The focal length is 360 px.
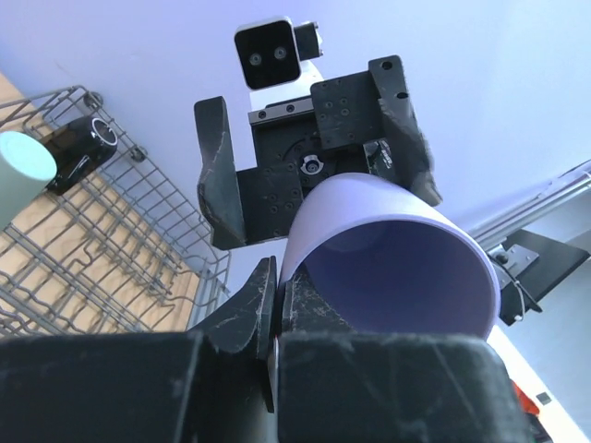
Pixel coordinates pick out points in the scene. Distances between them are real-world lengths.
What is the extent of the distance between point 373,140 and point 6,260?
463mm

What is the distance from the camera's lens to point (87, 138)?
526mm

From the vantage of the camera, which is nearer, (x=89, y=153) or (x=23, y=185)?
(x=23, y=185)

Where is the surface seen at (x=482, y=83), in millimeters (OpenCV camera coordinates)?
(358, -279, 696)

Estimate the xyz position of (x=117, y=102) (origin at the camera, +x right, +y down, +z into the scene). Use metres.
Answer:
(-0.340, -0.233, 0.675)

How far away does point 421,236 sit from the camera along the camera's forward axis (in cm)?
17.2

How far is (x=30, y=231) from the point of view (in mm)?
484

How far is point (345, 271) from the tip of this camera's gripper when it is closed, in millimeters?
64

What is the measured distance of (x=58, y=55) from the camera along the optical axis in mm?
631

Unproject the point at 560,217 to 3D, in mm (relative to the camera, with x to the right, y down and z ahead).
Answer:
(2029, -73, 2770)

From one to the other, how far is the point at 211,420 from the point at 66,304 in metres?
0.521

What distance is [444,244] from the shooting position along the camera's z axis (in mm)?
154

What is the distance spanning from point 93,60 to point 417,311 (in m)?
0.719

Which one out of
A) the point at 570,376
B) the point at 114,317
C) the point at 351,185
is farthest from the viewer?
the point at 570,376

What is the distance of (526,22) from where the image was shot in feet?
2.125

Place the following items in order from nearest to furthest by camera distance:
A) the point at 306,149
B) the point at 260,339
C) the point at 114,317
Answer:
the point at 260,339, the point at 306,149, the point at 114,317

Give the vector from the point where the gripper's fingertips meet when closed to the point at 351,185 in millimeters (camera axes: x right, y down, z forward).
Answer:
(30, -35, 12)

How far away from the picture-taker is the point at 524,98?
0.715 meters

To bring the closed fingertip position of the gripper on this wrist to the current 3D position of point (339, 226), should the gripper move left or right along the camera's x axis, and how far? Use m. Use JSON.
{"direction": "right", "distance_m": 0.019}

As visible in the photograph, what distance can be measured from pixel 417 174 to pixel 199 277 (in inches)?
28.23

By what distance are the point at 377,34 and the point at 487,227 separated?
0.501 meters

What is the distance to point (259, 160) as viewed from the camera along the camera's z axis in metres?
0.255

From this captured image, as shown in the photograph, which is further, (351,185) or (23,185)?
(23,185)

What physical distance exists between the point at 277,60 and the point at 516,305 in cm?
69.5

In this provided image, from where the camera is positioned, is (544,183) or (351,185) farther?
(544,183)

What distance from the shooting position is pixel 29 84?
2.120ft

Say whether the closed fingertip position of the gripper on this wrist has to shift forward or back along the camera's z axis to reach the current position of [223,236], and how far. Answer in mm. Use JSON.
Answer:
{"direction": "forward", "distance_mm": 36}
